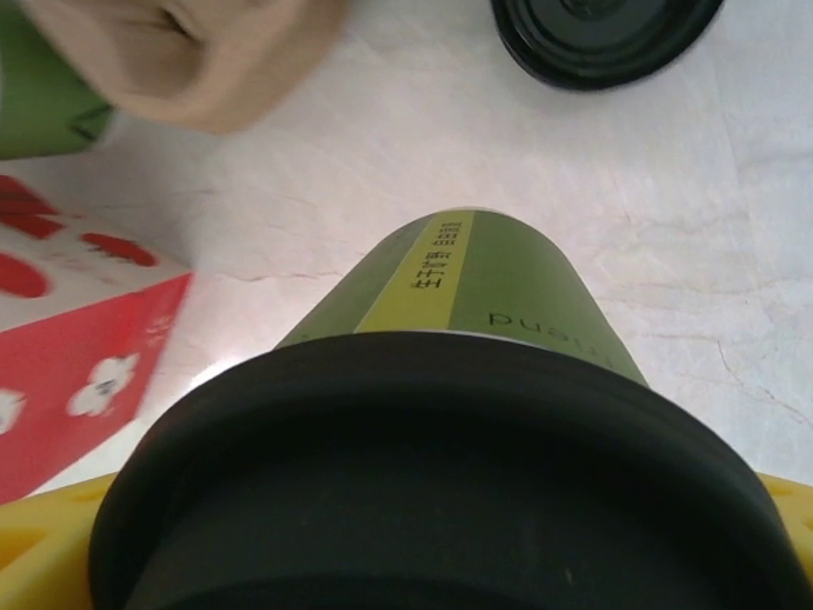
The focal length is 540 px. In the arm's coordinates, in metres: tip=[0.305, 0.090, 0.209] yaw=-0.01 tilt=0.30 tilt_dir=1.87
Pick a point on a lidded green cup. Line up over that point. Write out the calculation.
Lidded green cup: at (464, 286)
Spot straight below the gripper: (457, 288)
Error right in the picture ≈ 0.007 m
Error up in the picture ≈ 0.036 m
Picture right, in the arm's axes = (cos(yaw), sin(yaw)) = (cos(-0.01), sin(-0.01)) = (1.000, -0.010)
Picture up, in the arm's axes = (-sin(yaw), cos(yaw)) = (0.010, 1.000)
Move = error right × picture right + error up × picture up = 0.007 × (1.000, -0.010) + 0.036 × (0.010, 1.000) = (0.007, 0.036) m
Goal = tip + move = (0.305, 0.090) + (0.007, 0.036) = (0.312, 0.126) m
Length of the move = √(0.007² + 0.036²) = 0.037 m
Lined up already (within 0.02 m)? 0.037 ≥ 0.02, so no
